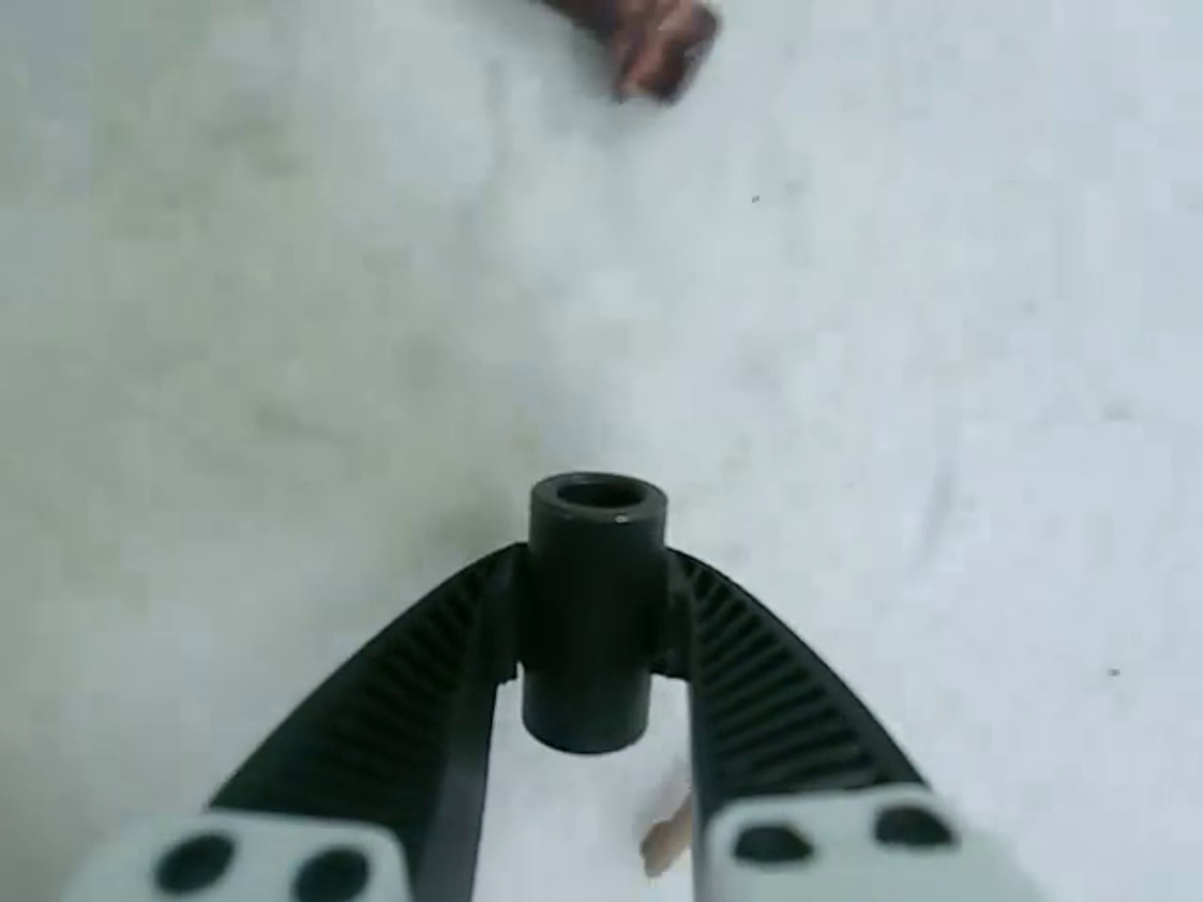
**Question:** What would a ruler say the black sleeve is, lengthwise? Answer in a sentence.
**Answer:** Measured end to end, the black sleeve is approximately 4.1 cm.

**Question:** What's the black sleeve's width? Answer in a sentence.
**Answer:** In reality, the black sleeve is 1.9 cm wide.

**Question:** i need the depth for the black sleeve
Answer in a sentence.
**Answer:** Measured from the camera, the black sleeve is 11.6 cm away.

